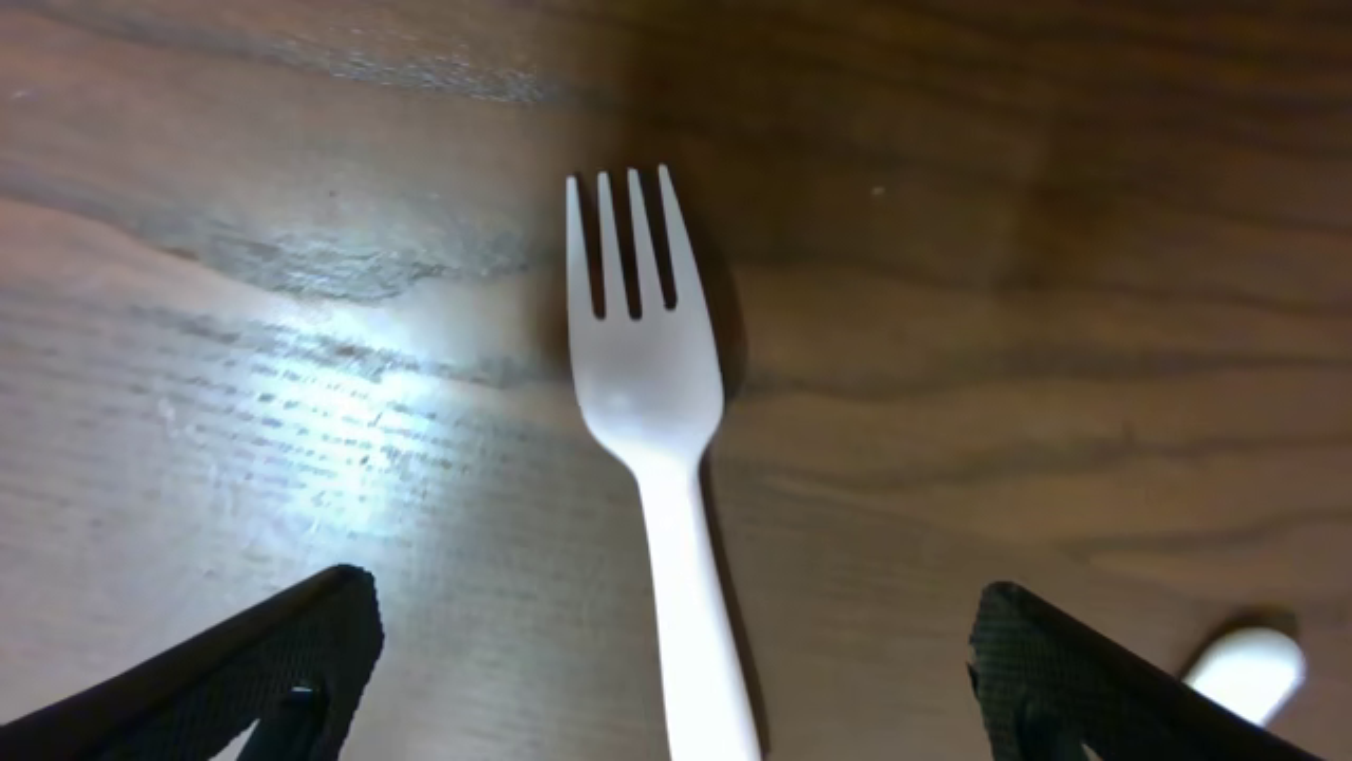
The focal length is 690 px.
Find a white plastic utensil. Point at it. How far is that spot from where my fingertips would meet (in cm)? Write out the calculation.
Where the fingertips would meet: pixel (668, 629), depth ≈ 9.5 cm
White plastic utensil: pixel (1247, 675), depth ≈ 16.2 cm
Ahead = object depth − fingertip depth = 16.2 − 9.5 = 6.7 cm
Right of the fingertips ≈ 13.8 cm
Down from the fingertips ≈ 3.6 cm
Total distance = √(ahead² + right² + down²) = √(6.7² + 13.8² + 3.6²) = 15.8 cm
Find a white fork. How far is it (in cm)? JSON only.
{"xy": [645, 360], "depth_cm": 12.2}
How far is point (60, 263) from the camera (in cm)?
12.1
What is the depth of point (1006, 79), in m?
0.112
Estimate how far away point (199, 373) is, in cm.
13.0
